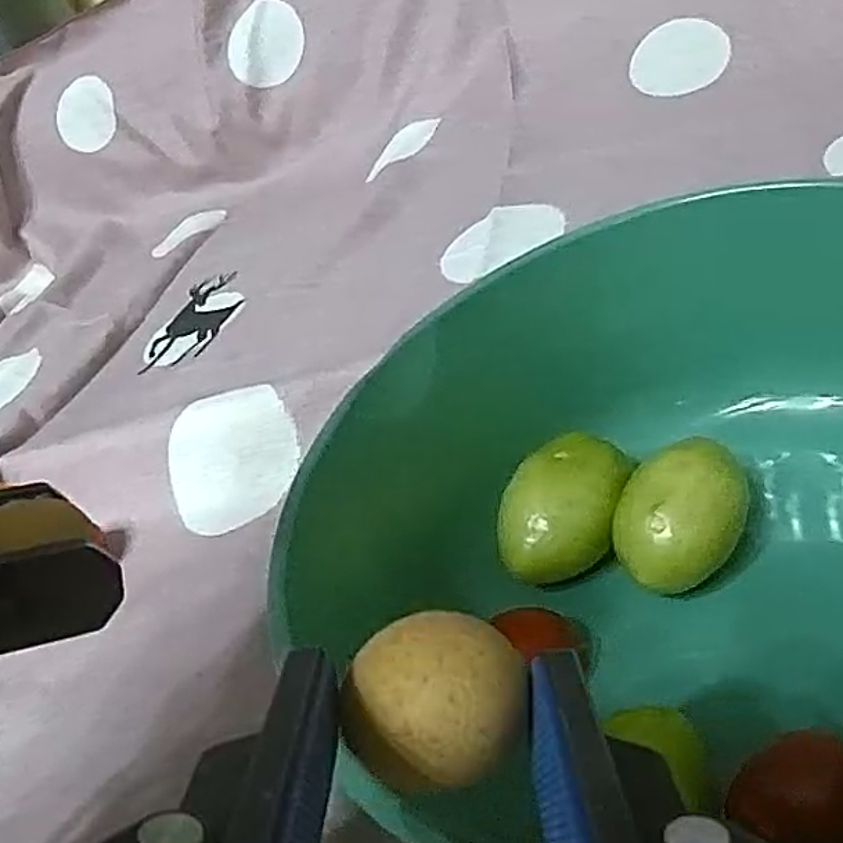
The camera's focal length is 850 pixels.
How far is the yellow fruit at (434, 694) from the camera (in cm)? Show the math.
Actual size ≈ 2.5 cm
Endpoints: (434, 609), (434, 791)
Size in pixels = 791 - 609 = 182 px
Distance = focal length * actual size / size in pixels = 850 * 2.5 / 182 = 11.7 cm
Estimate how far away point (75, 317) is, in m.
0.597
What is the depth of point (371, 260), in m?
0.469
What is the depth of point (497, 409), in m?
0.257
